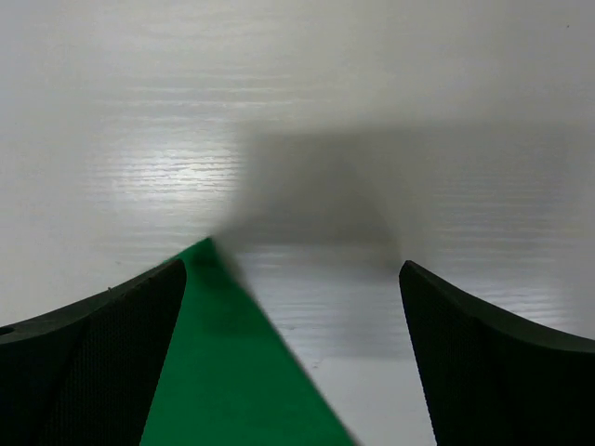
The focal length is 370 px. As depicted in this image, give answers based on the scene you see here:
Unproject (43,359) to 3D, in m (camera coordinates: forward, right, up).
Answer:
(0.069, -0.050, -0.027)

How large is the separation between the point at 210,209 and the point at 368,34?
0.09 meters

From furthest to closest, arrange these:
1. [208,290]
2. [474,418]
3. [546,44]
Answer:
[208,290]
[546,44]
[474,418]

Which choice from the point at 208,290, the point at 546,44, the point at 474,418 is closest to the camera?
the point at 474,418

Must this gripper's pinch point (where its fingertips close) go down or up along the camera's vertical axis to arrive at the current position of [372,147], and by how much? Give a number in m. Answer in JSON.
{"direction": "up", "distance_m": 0.046}

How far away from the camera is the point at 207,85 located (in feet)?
0.45

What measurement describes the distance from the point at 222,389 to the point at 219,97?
13.5cm

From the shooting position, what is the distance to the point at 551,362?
0.06 m

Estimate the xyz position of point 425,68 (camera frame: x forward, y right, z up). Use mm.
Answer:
(127, 42, 53)

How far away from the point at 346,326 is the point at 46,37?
16.5 cm

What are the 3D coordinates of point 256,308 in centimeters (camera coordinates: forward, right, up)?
(16.2, -2.2, -3.9)

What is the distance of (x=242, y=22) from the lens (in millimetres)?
128

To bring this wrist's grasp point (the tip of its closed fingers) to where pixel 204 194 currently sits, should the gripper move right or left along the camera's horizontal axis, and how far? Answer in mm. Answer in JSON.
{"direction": "left", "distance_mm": 36}

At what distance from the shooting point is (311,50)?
0.422 ft

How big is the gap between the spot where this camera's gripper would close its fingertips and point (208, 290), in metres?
0.04

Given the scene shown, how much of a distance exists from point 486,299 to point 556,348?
0.314 ft

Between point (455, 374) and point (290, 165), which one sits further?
point (290, 165)

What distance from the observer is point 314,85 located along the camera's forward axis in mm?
132

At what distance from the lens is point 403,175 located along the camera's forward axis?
0.14 metres

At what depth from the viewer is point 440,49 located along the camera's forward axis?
12.5cm

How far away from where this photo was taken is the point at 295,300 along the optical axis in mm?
159

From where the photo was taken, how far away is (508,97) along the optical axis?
0.417ft

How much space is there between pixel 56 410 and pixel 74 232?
0.11 metres

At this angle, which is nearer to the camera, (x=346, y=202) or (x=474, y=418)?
(x=474, y=418)

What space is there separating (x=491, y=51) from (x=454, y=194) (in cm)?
5.1

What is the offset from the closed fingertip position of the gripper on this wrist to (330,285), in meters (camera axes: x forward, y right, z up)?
(0.006, 0.016, -0.009)

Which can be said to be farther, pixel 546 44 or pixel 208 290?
pixel 208 290
